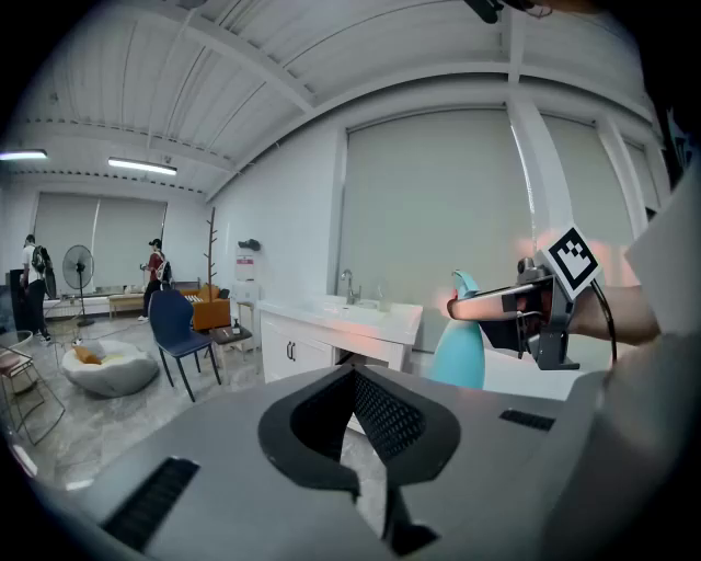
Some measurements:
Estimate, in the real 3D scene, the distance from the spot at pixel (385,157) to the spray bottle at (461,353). 1.65 m
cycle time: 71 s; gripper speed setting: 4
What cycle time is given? 71 seconds
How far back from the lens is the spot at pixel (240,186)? 2.41 m
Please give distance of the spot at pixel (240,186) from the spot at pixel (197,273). 2.70 m
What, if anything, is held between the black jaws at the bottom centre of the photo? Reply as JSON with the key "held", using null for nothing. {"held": null}
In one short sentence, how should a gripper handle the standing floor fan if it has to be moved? Grip it by its pole and keep clear of the blades.
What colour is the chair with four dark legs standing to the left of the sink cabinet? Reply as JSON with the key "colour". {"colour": "dark blue"}
